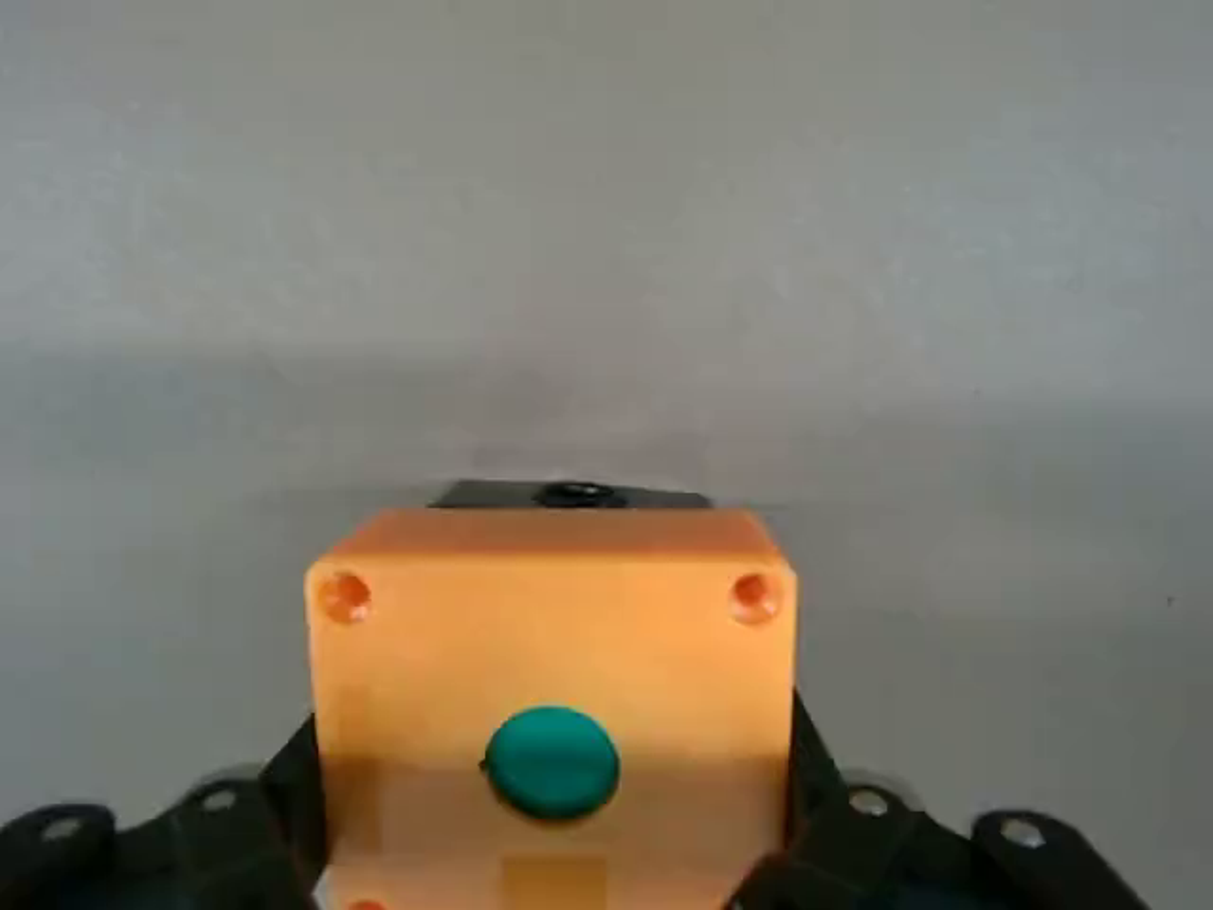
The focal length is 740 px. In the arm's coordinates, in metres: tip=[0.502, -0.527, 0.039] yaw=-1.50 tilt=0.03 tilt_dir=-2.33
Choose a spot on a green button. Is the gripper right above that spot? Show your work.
Green button: at (552, 763)
Spot straight below the gripper: (570, 704)
Offset right in the picture ≈ -0.001 m
Offset up in the picture ≈ 0.008 m (measured in the arm's xy plane; from this camera angle, the point appears below the landing spot)
Picture right, in the arm's axes = (cos(yaw), sin(yaw)) = (cos(-1.50), sin(-1.50)) = (0.071, -0.997)
Picture up, in the arm's axes = (-sin(yaw), cos(yaw)) = (0.997, 0.071)
Move = offset right × picture right + offset up × picture up = -0.001 × (0.071, -0.997) + 0.008 × (0.997, 0.071) = (0.008, 0.002) m
Target = tip + move = (0.502, -0.527) + (0.008, 0.002) = (0.510, -0.525) m
Distance to move = √(0.008² + 0.002²) = 0.008 m
Lined up (within 0.02 m)? 0.008 < 0.02, so yes
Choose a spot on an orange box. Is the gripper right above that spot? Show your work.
Orange box: at (548, 683)
Spot straight below the gripper: (570, 704)
Offset right in the picture ≈ -0.001 m
Offset up in the picture ≈ 0.022 m
Picture right, in the arm's axes = (cos(yaw), sin(yaw)) = (cos(-1.50), sin(-1.50)) = (0.071, -0.997)
Picture up, in the arm's axes = (-sin(yaw), cos(yaw)) = (0.997, 0.071)
Move = offset right × picture right + offset up × picture up = -0.001 × (0.071, -0.997) + 0.022 × (0.997, 0.071) = (0.022, 0.003) m
Target = tip + move = (0.502, -0.527) + (0.022, 0.003) = (0.524, -0.524) m
Distance to move = √(0.022² + 0.003²) = 0.022 m
Lined up (within 0.02 m)? 0.022 ≥ 0.02, so no
